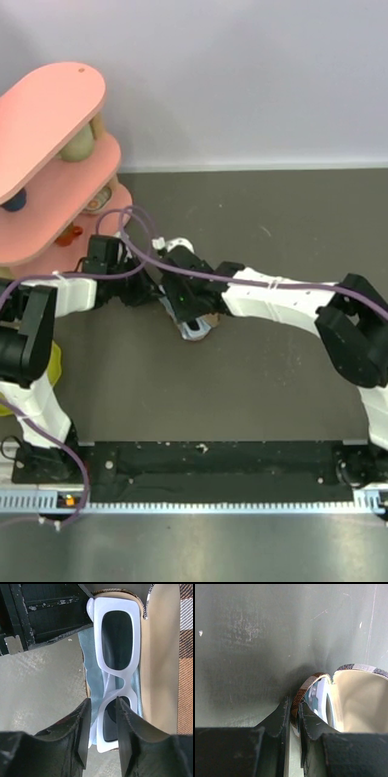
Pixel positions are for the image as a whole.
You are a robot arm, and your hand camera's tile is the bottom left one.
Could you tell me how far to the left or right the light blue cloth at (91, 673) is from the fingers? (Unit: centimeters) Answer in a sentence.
For the fingers to line up with the light blue cloth at (91, 673), the hand should shift 1.2 centimeters to the left.

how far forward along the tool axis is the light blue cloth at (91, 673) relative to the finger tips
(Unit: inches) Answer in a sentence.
The approach depth from the fingertips to the light blue cloth at (91, 673) is about 0.8 inches.

